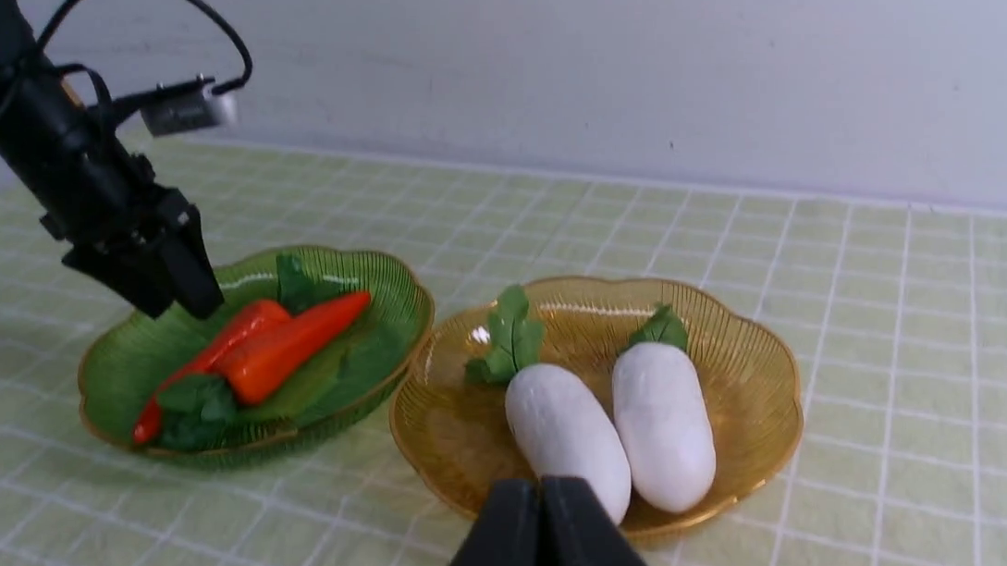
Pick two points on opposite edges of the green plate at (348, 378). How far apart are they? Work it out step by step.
Real span: about 25.9 cm
Edge pixels: (84, 423), (429, 295)
Apparent span = sqrt((429 - 84)^2 + (423 - 295)^2) = 368 px
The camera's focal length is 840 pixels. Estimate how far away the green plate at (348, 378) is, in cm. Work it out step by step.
Depth = focal length * real span / apparent span = 840 * 25.9 / 368 = 59.1 cm
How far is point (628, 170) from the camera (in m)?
0.885
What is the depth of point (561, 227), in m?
0.812
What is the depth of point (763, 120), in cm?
79.6
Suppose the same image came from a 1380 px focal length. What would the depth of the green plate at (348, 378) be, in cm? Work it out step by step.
Depth = focal length * real span / apparent span = 1380 * 25.9 / 368 = 97.1 cm
